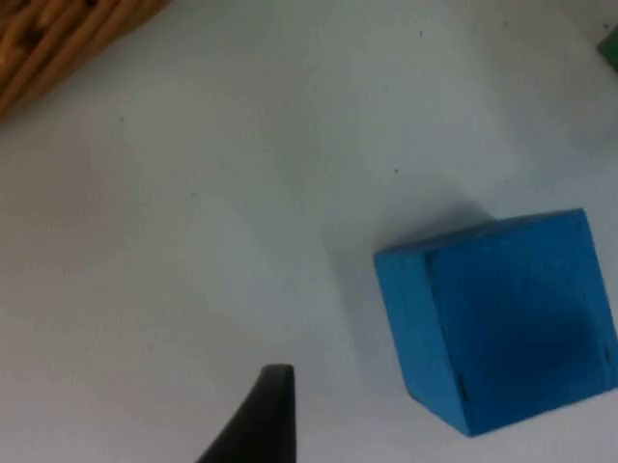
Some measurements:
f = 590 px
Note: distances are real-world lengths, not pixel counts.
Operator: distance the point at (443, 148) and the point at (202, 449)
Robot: about 13.0 cm
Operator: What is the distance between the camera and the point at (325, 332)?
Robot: about 19.9 cm
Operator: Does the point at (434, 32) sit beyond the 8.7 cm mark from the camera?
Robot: yes
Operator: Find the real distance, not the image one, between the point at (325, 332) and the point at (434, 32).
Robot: about 11.1 cm
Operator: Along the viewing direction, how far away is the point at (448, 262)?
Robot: about 15.9 cm
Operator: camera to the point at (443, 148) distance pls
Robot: about 20.9 cm
